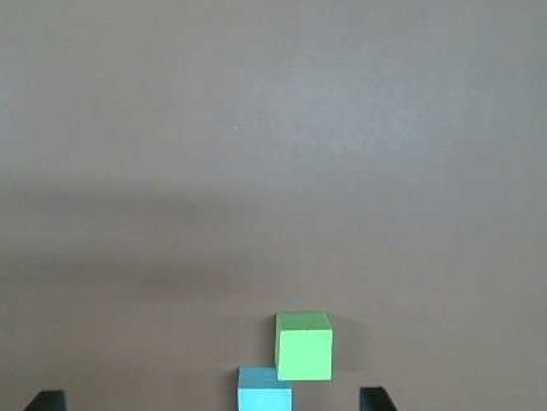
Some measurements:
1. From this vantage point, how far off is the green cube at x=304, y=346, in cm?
55.4 cm
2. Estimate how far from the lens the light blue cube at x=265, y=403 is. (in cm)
56.3 cm
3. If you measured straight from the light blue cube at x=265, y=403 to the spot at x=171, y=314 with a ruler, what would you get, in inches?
6.0 in
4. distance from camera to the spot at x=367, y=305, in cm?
61.0 cm
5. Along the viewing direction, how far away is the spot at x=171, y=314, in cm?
60.1 cm
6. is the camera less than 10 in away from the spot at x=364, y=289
no
